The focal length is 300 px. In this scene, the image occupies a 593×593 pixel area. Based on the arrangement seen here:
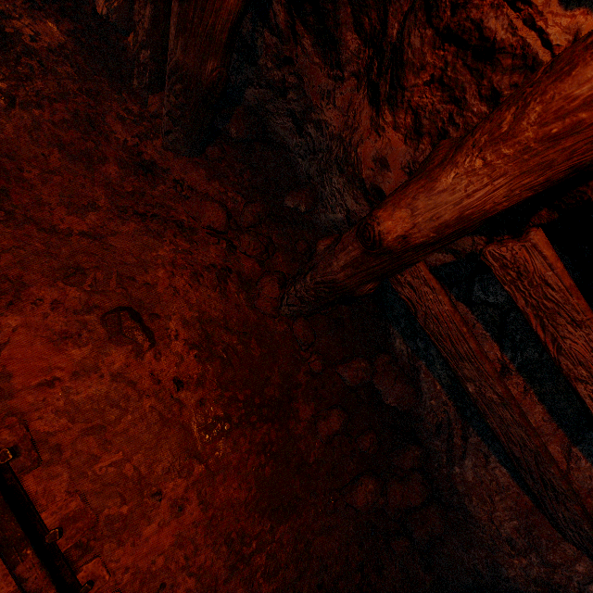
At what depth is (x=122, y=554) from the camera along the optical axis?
4.70ft

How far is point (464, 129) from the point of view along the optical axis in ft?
5.03

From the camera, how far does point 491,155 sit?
0.94m

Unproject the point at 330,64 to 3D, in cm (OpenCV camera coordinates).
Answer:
(25, -168, 215)

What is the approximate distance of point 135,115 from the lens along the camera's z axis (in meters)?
2.28

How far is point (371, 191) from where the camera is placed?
2211mm

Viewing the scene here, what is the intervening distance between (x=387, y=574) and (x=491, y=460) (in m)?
1.11

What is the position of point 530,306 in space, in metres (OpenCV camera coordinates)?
(1.09, 0.05, 1.39)

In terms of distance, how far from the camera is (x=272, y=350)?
2.17 meters

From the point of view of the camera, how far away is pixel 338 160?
239cm

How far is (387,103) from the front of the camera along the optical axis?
1.78m

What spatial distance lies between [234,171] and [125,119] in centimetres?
86

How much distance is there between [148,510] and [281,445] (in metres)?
0.82

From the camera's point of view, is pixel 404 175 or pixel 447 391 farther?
pixel 447 391

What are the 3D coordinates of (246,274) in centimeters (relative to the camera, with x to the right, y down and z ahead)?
(-40, -17, 232)

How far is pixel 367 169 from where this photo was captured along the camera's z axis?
2.16 metres

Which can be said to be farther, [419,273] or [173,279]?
[173,279]

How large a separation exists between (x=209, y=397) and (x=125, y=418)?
0.45 meters

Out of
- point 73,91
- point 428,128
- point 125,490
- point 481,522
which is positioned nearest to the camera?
point 125,490

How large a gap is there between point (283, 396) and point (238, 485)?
1.96 ft

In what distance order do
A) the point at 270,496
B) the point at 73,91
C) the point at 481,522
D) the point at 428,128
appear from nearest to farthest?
the point at 428,128 < the point at 270,496 < the point at 73,91 < the point at 481,522

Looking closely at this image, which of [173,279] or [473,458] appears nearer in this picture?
[173,279]

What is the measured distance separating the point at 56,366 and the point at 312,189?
2226mm
